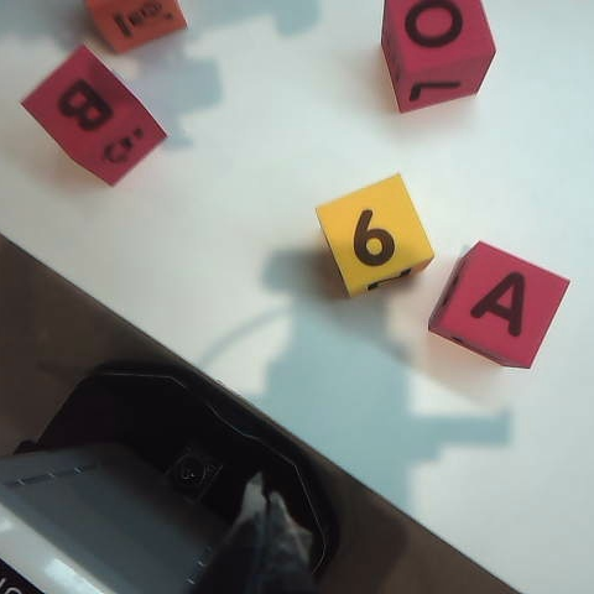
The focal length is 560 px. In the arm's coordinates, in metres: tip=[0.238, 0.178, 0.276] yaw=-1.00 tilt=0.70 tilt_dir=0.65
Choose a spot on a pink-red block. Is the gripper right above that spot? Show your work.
Pink-red block: pixel (82, 104)
Spot straight below the gripper: (333, 419)
Error right in the image ~ -0.142 m
Error up in the image ~ 0.175 m
Image right, in the arm's axes = (cos(yaw), sin(yaw)) = (cos(-1.00), sin(-1.00)) = (0.540, -0.841)
Image up, in the arm's axes = (-sin(yaw), cos(yaw)) = (0.841, 0.540)
Move = error right * image right + error up * image up = -0.142 * (0.540, -0.841) + 0.175 * (0.841, 0.540) = (0.070, 0.214) m
Goal = tip + move = (0.238, 0.178) + (0.070, 0.214) = (0.308, 0.392) m
Distance to move = sqrt(0.070**2 + 0.214**2) = 0.225 m
Lined up (within 0.02 m)? 0.225 >= 0.02, so no
